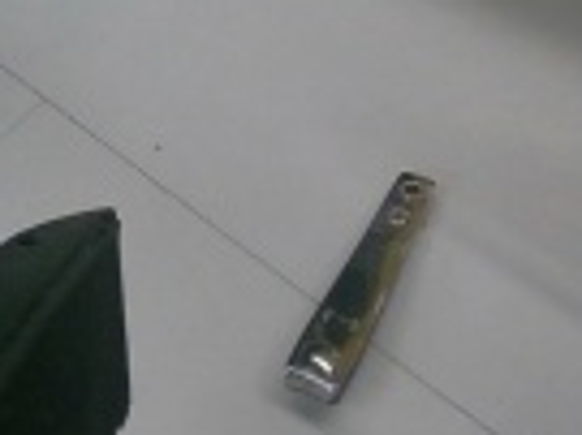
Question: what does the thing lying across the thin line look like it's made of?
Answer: it looks like it's made of shiny metal.

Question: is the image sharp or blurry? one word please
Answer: blurry

Question: How far does the metal nail clipper seen at (364,290) lie from the point of view of this shot (millimetres)? Use a full sentence.
Answer: The image puts the metal nail clipper seen at (364,290) at a depth of 193 millimeters.

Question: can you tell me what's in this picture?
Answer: a shiny nail clipper lies on a pale surface with a thin dark line running across it, and a dark green object pokes in at the left edge.

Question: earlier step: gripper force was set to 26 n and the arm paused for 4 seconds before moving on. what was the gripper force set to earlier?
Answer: 26 n

